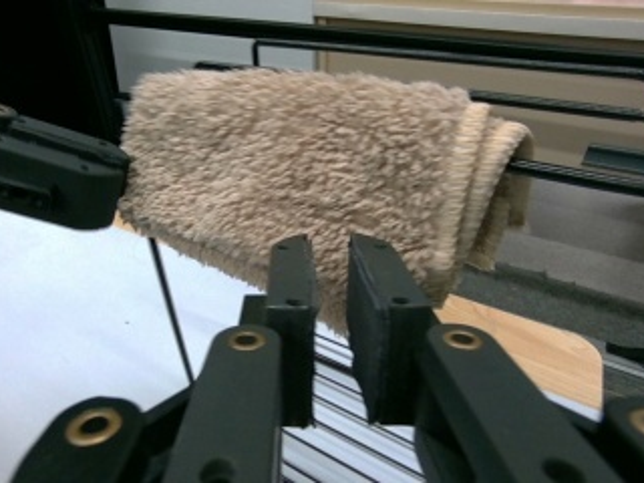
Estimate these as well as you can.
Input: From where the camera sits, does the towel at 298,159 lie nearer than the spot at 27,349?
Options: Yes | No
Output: Yes
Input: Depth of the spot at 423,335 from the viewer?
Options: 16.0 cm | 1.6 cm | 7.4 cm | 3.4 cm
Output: 7.4 cm
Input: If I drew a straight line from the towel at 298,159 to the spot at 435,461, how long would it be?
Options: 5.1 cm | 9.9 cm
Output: 9.9 cm
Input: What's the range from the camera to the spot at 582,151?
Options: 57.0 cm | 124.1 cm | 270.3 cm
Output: 124.1 cm
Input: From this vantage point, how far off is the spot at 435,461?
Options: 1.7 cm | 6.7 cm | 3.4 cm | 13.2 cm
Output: 6.7 cm
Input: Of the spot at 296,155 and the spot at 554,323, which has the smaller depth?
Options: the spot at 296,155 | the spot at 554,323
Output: the spot at 296,155
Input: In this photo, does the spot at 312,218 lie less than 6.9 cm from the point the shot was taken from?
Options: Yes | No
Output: No
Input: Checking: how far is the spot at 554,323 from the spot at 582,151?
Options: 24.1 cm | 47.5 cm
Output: 47.5 cm
